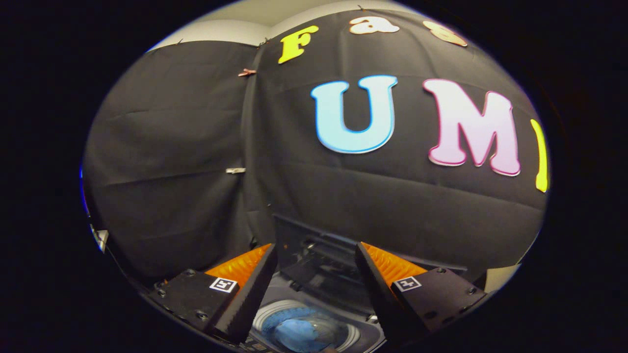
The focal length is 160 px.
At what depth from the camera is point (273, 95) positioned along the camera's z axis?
0.703 meters

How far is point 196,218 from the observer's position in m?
0.704

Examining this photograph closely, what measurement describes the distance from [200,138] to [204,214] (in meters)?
0.487

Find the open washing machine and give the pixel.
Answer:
[314, 324]

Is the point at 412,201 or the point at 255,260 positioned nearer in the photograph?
the point at 255,260

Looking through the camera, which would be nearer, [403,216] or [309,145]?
[403,216]

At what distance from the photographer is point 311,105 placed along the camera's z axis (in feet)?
1.915

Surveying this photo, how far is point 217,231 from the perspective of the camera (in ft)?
2.720

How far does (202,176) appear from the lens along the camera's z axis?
0.718 meters

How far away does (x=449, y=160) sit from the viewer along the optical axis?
344mm

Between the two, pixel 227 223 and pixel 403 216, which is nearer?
pixel 403 216

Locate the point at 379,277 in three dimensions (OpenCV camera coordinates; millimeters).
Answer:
(41, 72, 84)

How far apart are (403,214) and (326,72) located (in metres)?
0.681

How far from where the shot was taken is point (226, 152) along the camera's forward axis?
2.664 ft

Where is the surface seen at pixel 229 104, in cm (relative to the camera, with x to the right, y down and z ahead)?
(-53.7, -54.8, 76.0)

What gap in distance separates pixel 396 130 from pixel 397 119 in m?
0.042

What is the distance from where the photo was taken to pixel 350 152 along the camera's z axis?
532 millimetres

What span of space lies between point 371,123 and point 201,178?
86.6 cm
